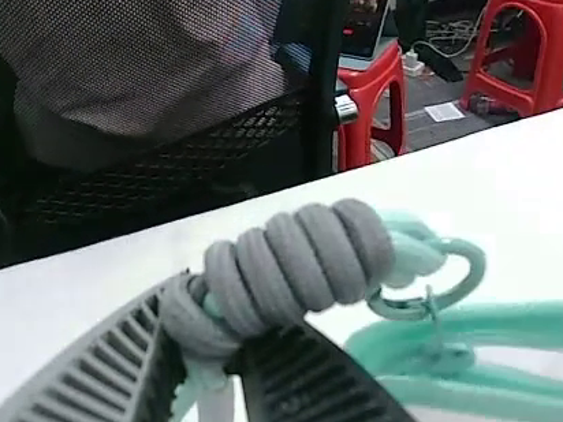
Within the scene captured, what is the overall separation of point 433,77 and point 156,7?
1.899m

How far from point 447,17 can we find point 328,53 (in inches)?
80.37

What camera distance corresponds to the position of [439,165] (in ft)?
1.926

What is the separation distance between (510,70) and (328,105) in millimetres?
1602

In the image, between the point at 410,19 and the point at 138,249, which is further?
the point at 410,19

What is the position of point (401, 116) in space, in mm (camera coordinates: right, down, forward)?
(331, -262, 1729)

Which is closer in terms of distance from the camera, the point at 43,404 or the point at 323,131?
the point at 43,404

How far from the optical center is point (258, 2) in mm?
732

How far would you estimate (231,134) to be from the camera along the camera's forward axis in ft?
2.774

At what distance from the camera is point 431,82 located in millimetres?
2368

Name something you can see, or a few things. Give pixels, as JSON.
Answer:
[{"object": "grey cord", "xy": [297, 256]}]

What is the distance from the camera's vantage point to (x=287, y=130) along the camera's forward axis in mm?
888

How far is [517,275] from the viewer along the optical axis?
46.9 cm

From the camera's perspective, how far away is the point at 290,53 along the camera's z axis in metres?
0.806

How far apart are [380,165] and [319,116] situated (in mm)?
308

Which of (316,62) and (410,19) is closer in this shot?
(316,62)

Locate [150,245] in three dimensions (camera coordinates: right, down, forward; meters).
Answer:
(-0.112, 0.029, 0.526)

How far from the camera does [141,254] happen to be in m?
0.517
